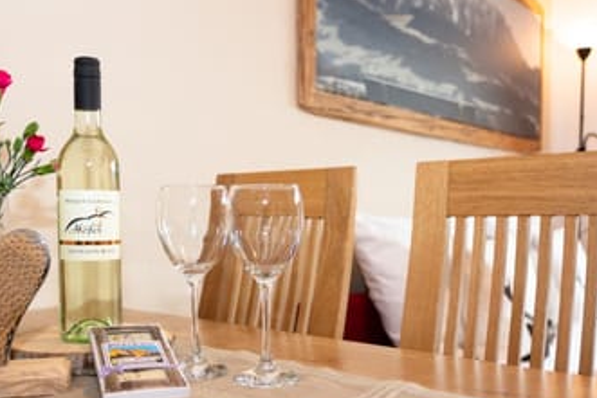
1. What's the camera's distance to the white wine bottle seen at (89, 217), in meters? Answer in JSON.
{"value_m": 0.966}
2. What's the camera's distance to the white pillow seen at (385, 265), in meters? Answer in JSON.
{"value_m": 1.798}
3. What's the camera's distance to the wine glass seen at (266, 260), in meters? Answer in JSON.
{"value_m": 0.868}
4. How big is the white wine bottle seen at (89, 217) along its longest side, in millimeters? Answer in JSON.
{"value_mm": 337}
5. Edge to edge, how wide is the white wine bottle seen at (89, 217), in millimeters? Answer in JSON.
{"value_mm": 69}
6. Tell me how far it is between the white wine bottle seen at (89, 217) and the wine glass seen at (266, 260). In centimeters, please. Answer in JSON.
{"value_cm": 22.8}
